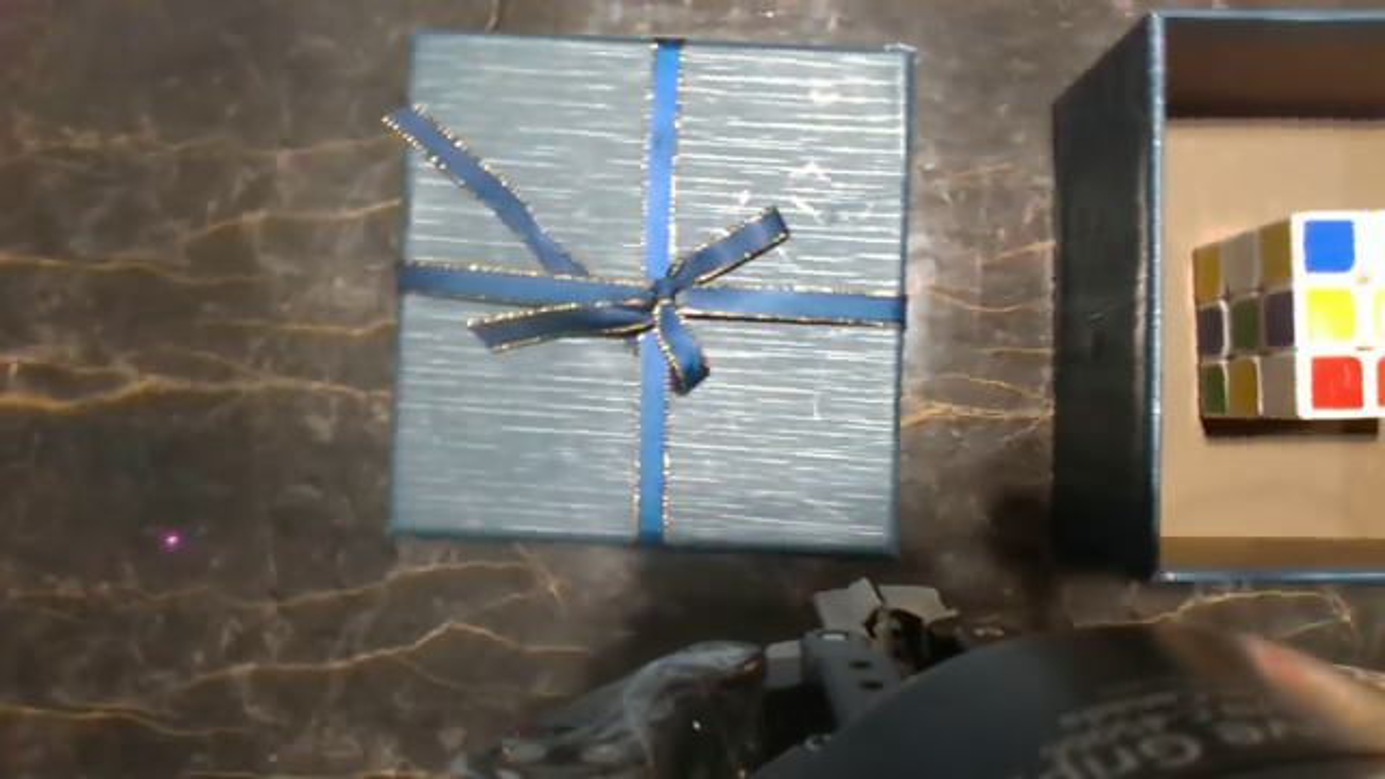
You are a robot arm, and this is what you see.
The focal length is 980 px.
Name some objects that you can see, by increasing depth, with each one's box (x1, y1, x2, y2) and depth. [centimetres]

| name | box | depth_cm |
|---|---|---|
| rubik's cube | [1192, 212, 1385, 420] | 27.8 |
| open blue box | [1054, 11, 1385, 582] | 32.8 |

